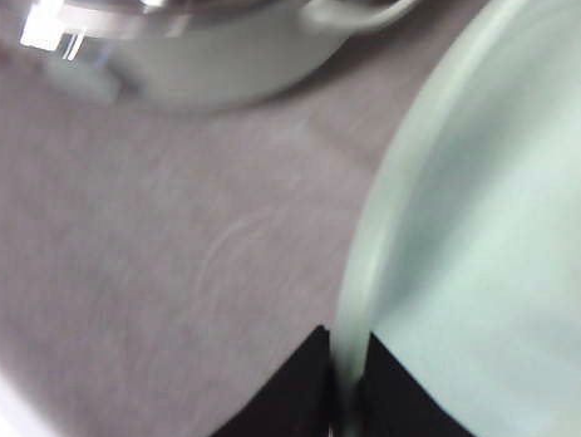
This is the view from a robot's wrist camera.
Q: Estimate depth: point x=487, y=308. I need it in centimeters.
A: 14.8 centimetres
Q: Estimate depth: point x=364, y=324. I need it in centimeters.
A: 10.3 centimetres
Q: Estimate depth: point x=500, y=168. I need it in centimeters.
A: 13.7 centimetres
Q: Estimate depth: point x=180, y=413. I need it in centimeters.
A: 35.8 centimetres
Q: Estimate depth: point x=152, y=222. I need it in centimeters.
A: 36.7 centimetres
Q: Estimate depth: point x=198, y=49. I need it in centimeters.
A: 26.5 centimetres
